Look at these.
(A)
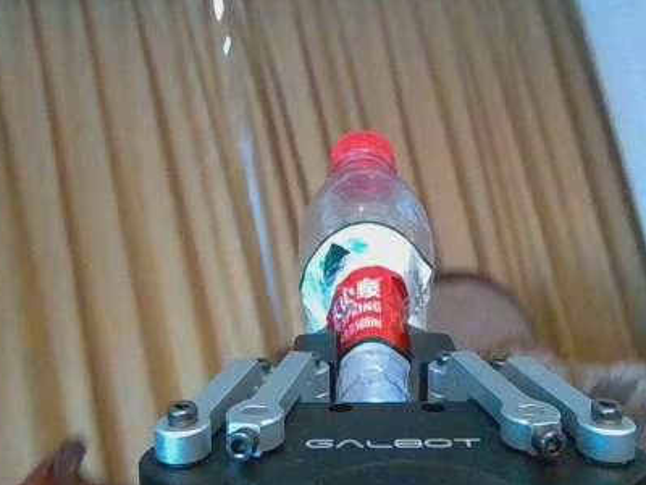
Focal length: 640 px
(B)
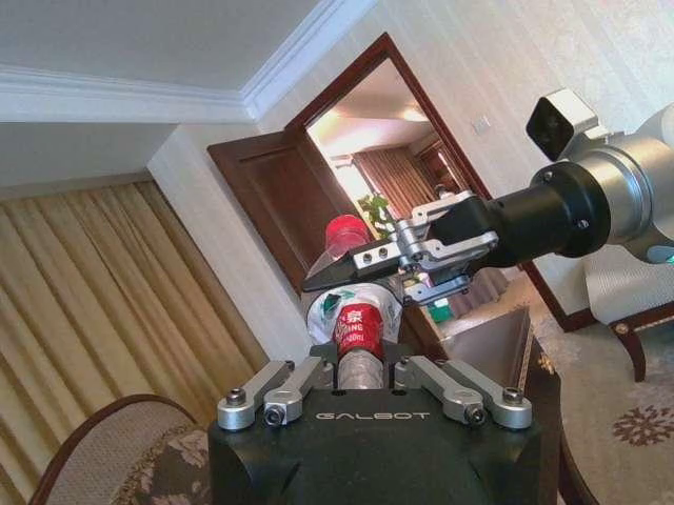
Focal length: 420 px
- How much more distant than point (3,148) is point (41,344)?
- 1.0 feet
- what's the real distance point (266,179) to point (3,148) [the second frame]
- 4.1 feet
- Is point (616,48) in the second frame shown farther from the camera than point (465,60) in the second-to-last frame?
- no
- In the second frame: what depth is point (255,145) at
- 8.3 feet
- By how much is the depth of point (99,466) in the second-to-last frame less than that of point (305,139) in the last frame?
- 3.5 feet
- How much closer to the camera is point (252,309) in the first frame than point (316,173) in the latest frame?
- 2.5 feet
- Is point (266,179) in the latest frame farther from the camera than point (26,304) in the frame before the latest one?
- yes
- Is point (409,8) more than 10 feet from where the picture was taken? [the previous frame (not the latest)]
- no
